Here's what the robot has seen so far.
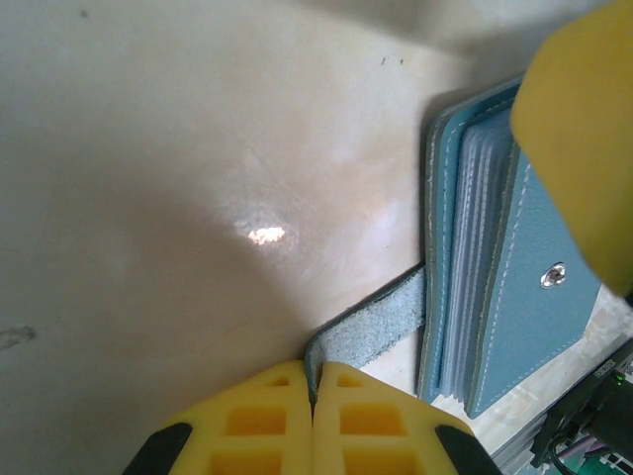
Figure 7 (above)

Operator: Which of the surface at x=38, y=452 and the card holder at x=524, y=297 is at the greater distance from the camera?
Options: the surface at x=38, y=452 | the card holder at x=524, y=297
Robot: the card holder at x=524, y=297
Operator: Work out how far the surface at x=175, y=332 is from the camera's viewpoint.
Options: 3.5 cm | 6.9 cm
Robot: 6.9 cm
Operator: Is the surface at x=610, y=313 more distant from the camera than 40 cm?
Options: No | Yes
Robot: No
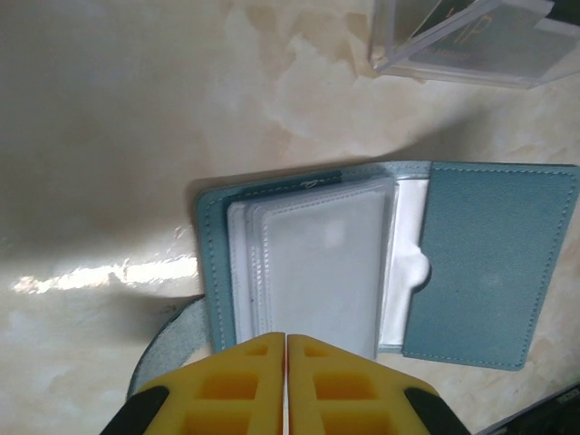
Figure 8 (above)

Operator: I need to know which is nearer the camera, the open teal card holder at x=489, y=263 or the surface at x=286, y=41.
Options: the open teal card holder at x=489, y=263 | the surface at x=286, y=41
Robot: the surface at x=286, y=41
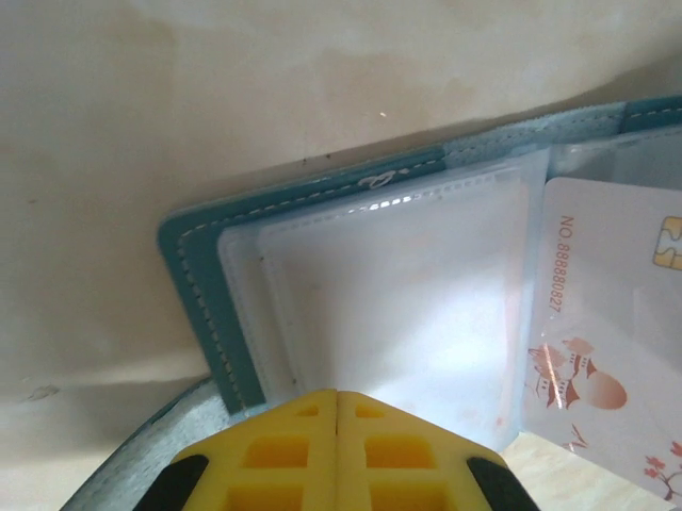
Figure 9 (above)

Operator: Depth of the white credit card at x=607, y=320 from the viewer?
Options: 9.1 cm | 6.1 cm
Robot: 9.1 cm
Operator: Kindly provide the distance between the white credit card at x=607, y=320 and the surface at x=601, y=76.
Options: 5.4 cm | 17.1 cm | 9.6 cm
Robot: 5.4 cm
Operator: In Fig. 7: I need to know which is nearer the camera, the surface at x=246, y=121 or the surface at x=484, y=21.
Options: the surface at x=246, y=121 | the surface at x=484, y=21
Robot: the surface at x=246, y=121
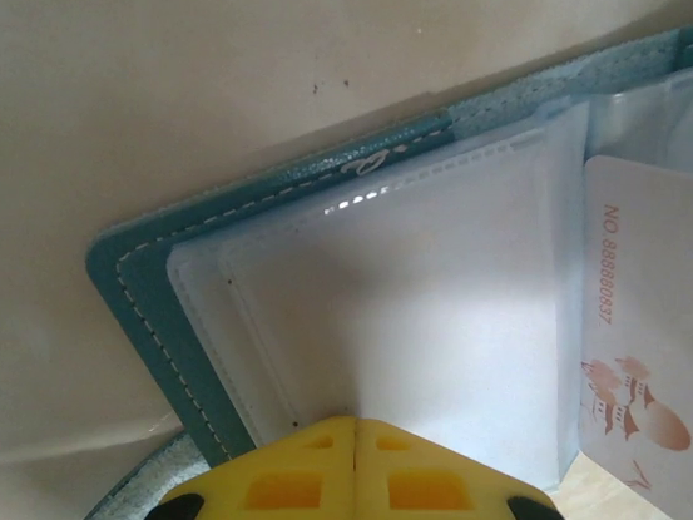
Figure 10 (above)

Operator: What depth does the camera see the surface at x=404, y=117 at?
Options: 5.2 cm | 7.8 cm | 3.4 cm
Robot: 7.8 cm
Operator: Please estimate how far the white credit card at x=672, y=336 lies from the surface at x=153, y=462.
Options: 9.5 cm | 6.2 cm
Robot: 9.5 cm
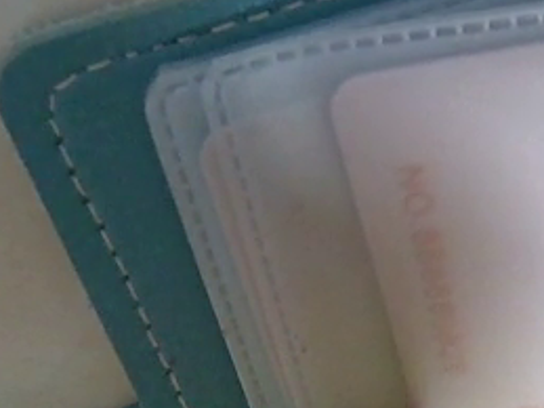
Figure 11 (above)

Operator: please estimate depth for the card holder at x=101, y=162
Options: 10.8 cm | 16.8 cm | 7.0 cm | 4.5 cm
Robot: 7.0 cm
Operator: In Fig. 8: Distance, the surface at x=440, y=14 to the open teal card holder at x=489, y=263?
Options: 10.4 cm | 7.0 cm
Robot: 10.4 cm
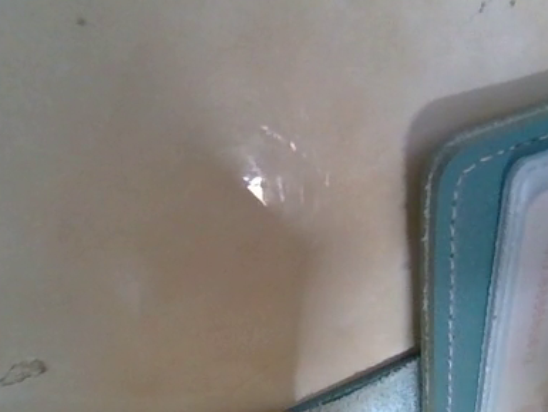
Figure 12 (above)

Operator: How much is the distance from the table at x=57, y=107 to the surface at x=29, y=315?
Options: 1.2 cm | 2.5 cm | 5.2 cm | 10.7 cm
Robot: 2.5 cm
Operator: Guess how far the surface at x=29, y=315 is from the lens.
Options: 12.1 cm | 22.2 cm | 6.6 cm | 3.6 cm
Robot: 6.6 cm
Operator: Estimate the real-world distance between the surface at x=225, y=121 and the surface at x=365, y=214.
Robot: 2.5 cm
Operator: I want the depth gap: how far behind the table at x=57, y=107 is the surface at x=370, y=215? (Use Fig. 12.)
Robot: 2.2 cm
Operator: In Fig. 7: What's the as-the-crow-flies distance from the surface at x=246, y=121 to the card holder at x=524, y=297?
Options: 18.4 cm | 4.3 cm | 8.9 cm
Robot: 8.9 cm
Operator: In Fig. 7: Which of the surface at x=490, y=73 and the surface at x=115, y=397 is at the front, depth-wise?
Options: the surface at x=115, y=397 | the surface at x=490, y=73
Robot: the surface at x=115, y=397
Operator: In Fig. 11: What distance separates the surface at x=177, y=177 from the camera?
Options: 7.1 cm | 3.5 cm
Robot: 7.1 cm
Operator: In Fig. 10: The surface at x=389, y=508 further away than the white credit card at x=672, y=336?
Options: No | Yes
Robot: No
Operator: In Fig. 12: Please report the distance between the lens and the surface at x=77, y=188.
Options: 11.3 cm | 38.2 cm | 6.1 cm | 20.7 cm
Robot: 6.1 cm
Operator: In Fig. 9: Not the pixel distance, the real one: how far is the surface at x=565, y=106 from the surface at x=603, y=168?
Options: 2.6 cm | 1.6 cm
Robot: 1.6 cm
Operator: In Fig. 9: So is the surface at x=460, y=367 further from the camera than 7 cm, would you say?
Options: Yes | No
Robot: Yes
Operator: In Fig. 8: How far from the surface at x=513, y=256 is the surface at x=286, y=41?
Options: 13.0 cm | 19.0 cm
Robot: 13.0 cm
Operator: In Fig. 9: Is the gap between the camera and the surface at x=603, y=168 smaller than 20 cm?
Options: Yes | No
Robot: Yes
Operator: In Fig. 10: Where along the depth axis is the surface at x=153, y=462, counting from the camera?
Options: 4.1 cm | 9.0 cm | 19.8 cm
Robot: 9.0 cm
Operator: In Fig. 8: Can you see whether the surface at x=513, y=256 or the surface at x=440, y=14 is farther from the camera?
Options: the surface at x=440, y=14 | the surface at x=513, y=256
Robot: the surface at x=513, y=256
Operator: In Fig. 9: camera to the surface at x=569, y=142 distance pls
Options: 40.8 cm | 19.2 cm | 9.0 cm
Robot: 9.0 cm
